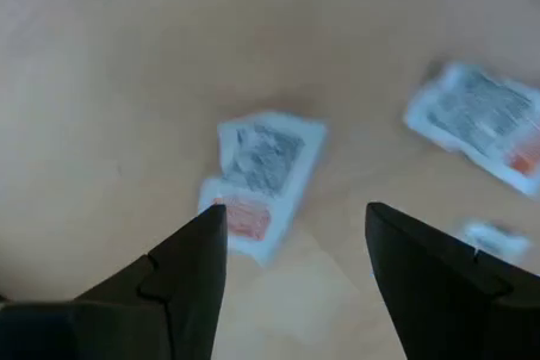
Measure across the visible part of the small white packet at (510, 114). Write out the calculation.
Actual size ≈ 2.9 cm
Edge pixels: (481, 166), (526, 86)
Size in the image = sqrt((526 - 481)^2 + (166 - 86)^2) = 92 px
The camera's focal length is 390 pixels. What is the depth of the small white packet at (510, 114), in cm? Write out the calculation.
Depth = focal length * actual size / size in the image = 390 * 2.9 / 92 = 12.3 cm
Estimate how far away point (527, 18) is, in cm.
10.4
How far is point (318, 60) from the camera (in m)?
0.11
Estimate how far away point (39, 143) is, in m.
0.12
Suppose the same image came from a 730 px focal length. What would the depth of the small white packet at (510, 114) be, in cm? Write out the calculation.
Depth = focal length * actual size / size in the image = 730 * 2.9 / 92 = 23.0 cm
